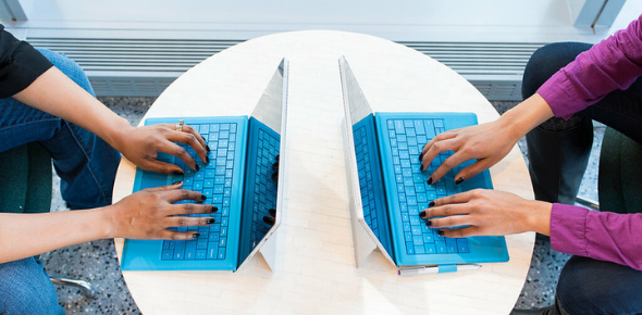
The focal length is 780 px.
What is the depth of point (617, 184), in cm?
159.4
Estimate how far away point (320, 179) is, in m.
1.527
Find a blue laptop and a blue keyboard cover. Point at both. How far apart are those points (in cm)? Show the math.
Blue laptop: at (405, 185), depth ≈ 145.9 cm
Blue keyboard cover: at (215, 192), depth ≈ 145.2 cm
Gap in the image plane ≈ 35.4 cm
Depth gap = 145.9 - 145.2 = 0.7 cm
Total distance = √(gap in the image plane² + depth gap²) = √(35.4² + 0.7²) = 35.4 cm
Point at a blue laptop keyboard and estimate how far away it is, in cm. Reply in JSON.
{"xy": [406, 184], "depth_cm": 146.1}
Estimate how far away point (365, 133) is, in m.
1.521
